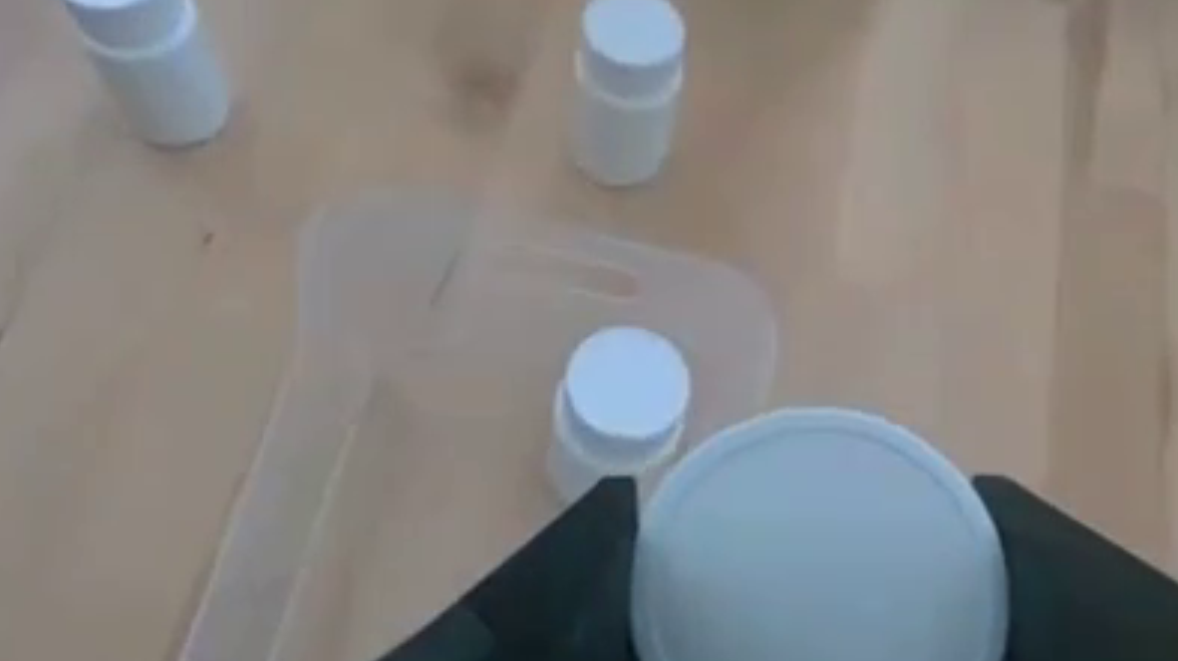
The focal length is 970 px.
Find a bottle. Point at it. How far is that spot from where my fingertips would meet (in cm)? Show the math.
Where the fingertips would meet: at (783, 546), depth ≈ 10.9 cm
Bottle: at (133, 4), depth ≈ 31.0 cm
Forward = object depth - fingertip depth = 31.0 - 10.9 = 20.1 cm
Right of the fingertips ≈ -19.1 cm
Down from the fingertips ≈ -14.1 cm
Total distance = sqrt(forward^2 + right^2 + down^2) = sqrt(20.1^2 + (-19.1)^2 + (-14.1)^2) = 31.1 cm
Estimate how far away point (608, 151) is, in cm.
37.3
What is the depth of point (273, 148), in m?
0.377
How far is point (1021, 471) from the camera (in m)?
0.368
